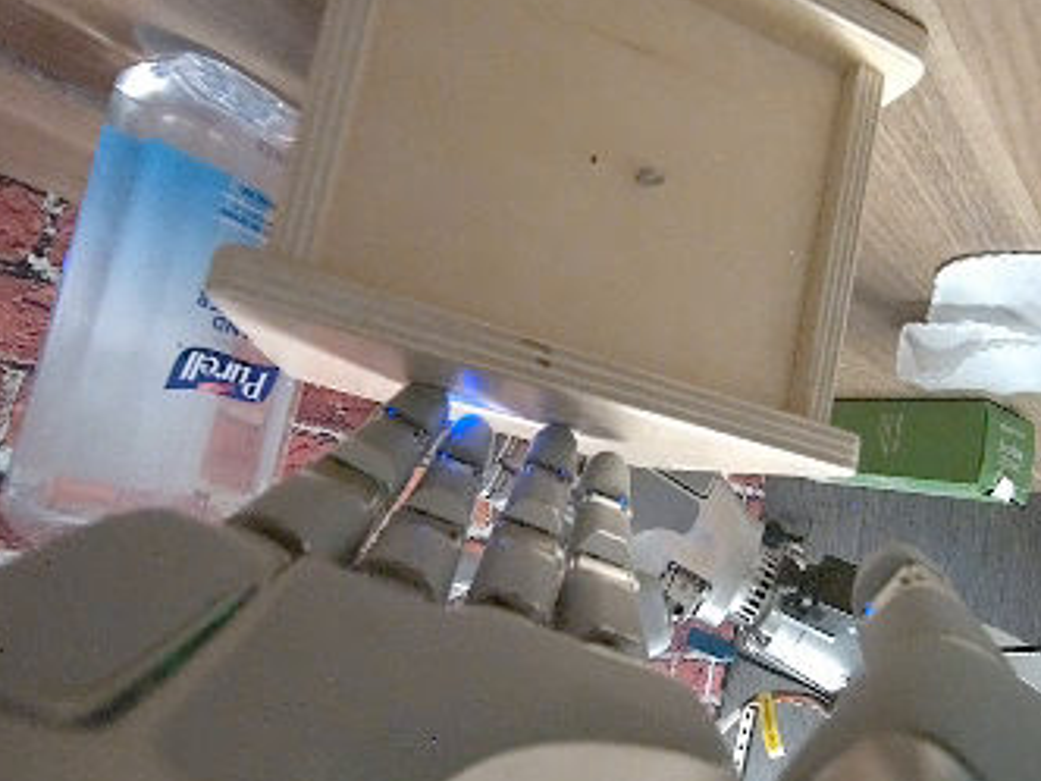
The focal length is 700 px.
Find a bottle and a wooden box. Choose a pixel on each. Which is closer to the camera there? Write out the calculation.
Bottle: at (161, 403), depth ≈ 26.5 cm
Wooden box: at (606, 83), depth ≈ 15.3 cm
Compare the depths: 15.3 < 26.5
Answer: wooden box
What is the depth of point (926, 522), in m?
2.163
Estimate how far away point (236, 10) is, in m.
0.241
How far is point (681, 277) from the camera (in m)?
0.162
